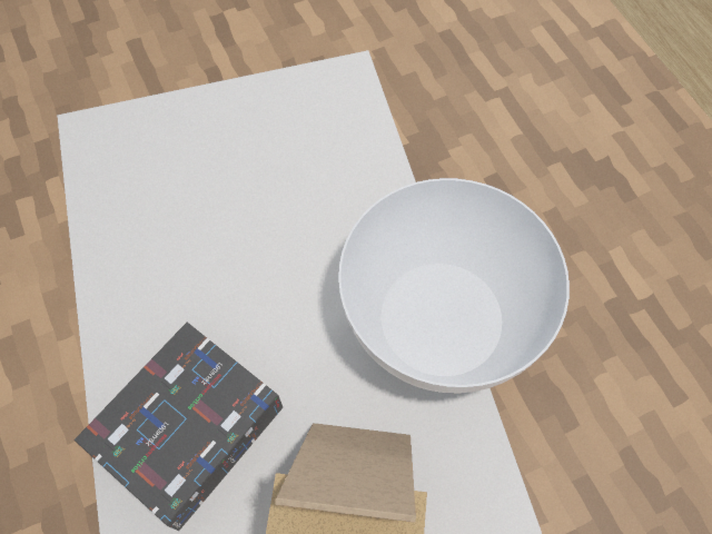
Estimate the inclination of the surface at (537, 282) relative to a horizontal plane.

around 69 deg

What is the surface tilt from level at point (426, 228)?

around 64 deg

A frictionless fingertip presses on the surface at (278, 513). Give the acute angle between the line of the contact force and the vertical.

around 0 deg

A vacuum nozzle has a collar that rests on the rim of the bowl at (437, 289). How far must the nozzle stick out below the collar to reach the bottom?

around 3.4 in

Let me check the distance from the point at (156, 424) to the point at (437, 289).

around 10.4 in

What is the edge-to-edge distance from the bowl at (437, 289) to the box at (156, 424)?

around 3.0 in

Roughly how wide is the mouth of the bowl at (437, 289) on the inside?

around 6.8 in

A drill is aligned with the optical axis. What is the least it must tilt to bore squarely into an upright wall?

around 64 deg

